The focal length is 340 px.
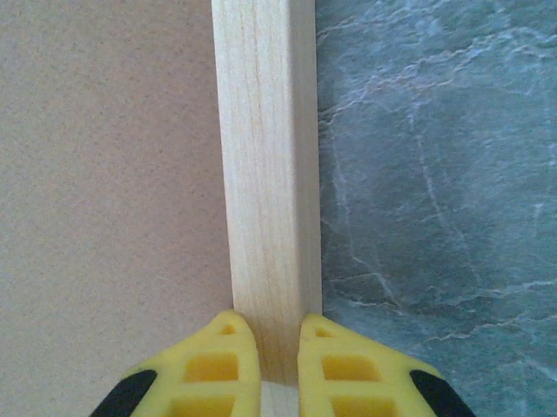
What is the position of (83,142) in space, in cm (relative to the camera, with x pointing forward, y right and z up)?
(13.0, -7.6, 2.4)

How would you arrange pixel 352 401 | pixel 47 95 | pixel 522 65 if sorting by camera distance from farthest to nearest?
pixel 47 95
pixel 522 65
pixel 352 401

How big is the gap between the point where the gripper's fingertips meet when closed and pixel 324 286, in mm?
22

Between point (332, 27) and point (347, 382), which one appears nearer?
point (347, 382)

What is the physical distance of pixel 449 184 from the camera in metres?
0.090

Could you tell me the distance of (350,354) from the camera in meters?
0.071

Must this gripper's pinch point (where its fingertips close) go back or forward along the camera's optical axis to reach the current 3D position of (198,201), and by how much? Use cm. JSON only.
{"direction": "forward", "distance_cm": 2.4}

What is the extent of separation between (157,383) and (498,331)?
8.8cm

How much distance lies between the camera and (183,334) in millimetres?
131

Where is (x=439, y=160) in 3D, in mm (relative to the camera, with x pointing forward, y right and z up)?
(90, 42, 12)

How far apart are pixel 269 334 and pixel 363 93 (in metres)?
0.070

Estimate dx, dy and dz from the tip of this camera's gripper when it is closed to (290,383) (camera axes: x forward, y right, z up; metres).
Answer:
(-0.002, 0.002, -0.013)

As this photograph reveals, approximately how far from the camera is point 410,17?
86mm

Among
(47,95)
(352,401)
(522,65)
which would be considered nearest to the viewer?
(352,401)

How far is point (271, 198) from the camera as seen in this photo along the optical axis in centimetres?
8.4

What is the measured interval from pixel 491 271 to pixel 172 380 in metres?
0.083

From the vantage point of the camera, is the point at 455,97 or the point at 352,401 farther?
the point at 455,97

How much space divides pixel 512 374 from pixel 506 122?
0.069 m

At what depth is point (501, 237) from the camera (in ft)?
0.290

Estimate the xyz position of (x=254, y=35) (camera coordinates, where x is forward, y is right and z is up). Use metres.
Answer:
(0.079, -0.006, 0.040)

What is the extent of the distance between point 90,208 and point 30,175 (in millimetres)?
34

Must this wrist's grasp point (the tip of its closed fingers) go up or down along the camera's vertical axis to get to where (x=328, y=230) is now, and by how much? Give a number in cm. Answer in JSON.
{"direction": "up", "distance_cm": 2.8}

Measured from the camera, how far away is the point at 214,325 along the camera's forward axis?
3.28 inches

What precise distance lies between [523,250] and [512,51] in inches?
1.95

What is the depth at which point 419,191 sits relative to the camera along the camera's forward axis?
0.093 m

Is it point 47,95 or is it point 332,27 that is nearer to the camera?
point 332,27

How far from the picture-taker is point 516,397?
0.095 meters
